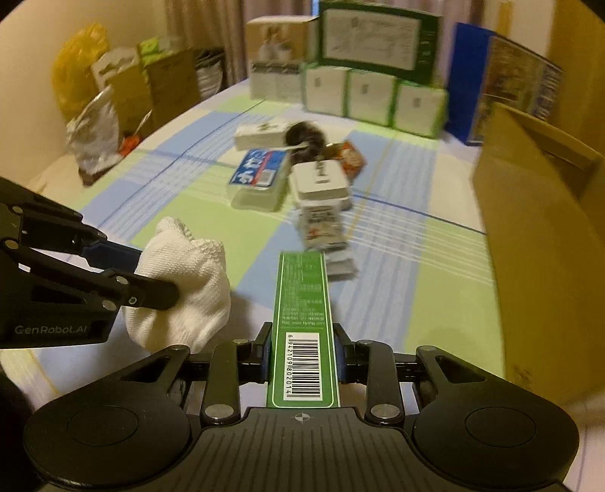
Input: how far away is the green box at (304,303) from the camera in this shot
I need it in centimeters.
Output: 13.5 centimeters.
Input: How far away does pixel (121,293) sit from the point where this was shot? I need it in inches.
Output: 4.5 inches.
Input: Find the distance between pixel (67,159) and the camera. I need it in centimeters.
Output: 107.5 centimeters.
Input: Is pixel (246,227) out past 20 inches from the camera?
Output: No.
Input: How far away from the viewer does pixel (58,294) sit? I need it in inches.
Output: 3.0 inches.
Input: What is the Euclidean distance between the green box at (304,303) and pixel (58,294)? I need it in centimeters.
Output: 11.0 centimeters.
